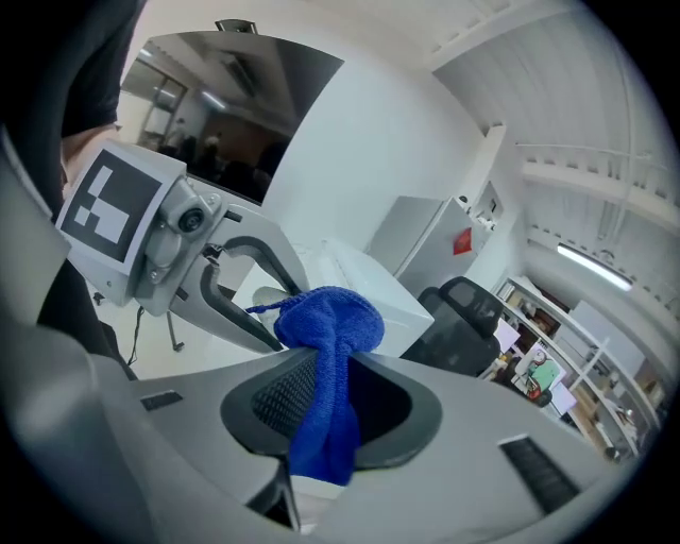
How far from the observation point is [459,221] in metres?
0.747

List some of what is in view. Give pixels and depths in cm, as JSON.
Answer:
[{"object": "cloth", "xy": [327, 366], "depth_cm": 10.0}]

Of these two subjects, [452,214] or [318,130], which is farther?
[318,130]

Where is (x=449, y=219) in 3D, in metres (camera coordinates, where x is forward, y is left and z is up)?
(0.735, -0.603, 0.269)

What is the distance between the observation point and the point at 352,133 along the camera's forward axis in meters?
0.928

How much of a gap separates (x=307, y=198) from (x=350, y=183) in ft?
1.076

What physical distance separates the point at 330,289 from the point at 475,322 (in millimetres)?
832

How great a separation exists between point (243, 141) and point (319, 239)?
0.838 metres

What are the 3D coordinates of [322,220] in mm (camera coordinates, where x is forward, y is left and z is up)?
(1170, 113, 370)

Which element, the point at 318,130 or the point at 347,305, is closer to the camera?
the point at 347,305

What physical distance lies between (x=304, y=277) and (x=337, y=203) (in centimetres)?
110.9

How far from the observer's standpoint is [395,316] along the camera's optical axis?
14.19 inches

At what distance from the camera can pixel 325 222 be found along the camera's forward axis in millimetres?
1183

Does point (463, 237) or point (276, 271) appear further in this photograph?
point (463, 237)

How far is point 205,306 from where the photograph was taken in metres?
0.093

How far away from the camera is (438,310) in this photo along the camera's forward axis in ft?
2.504

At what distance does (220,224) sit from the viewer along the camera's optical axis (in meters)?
0.102

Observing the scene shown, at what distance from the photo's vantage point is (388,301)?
0.346m
